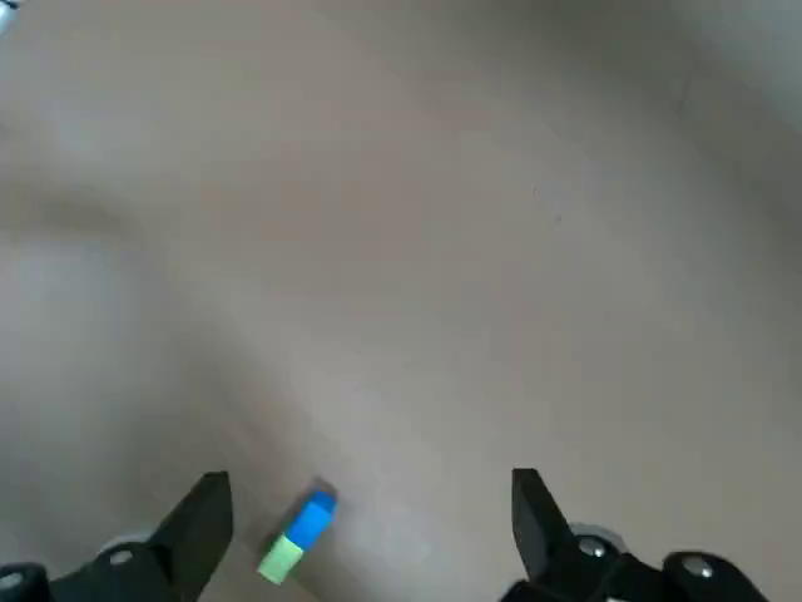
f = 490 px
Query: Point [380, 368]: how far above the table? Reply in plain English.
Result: Point [380, 368] is 0.000 m above the table.
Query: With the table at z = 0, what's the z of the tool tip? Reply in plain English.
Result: The tool tip's height over the table is 0.217 m.
